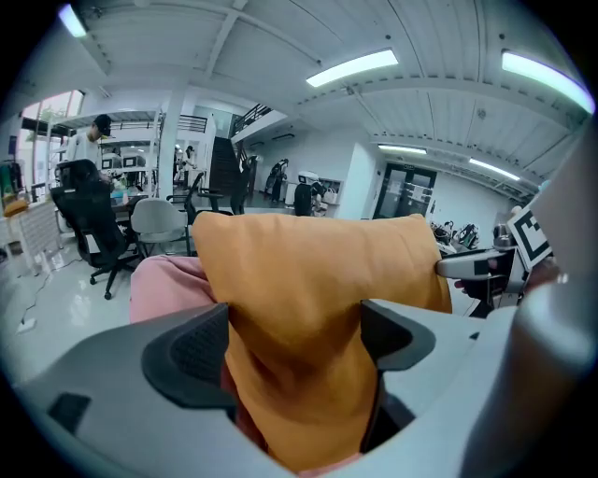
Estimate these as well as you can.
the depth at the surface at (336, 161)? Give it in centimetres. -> 338.6 cm, roughly.
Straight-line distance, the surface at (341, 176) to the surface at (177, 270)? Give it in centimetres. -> roughly 384.8 cm
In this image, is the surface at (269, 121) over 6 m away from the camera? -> nope
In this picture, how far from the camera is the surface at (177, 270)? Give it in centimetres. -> The depth is 13.7 cm.
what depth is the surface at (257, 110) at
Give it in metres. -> Close to 4.143 m.
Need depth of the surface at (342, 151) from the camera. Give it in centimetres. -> The surface at (342, 151) sits about 323.6 cm away.
